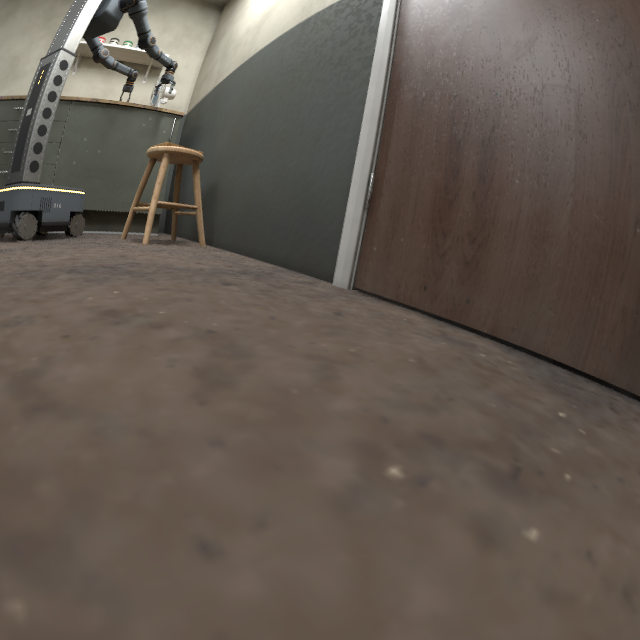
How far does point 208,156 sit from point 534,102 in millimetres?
1646

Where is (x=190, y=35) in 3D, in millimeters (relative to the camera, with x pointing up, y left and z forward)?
(2602, 1184, 1657)

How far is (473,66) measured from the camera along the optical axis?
422 millimetres

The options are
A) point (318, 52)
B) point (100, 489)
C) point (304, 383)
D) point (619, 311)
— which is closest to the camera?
point (100, 489)

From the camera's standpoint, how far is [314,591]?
7.1cm

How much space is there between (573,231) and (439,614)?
53.8 cm

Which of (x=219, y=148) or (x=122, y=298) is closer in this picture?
(x=122, y=298)

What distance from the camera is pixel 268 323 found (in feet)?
1.151

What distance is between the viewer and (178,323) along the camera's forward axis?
292mm

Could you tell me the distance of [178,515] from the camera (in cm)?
9.0

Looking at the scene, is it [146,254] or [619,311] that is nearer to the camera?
[619,311]

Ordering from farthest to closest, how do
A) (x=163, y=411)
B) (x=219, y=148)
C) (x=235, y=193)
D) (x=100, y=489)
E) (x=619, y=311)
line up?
(x=219, y=148), (x=235, y=193), (x=619, y=311), (x=163, y=411), (x=100, y=489)

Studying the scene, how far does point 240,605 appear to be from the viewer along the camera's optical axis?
61 millimetres

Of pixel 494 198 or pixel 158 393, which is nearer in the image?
pixel 158 393

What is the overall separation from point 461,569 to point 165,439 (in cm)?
14.8

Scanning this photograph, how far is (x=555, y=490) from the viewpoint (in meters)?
0.121

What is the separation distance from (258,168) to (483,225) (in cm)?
89.7

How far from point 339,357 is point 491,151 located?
0.499 meters

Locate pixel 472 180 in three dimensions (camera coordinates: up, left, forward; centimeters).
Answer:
(27.0, -29.5, 48.3)

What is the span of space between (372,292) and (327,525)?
0.617 m

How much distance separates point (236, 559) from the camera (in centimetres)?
7.8

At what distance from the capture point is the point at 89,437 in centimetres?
11.1

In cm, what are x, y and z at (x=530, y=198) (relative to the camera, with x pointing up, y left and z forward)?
(21.3, -37.0, 40.4)
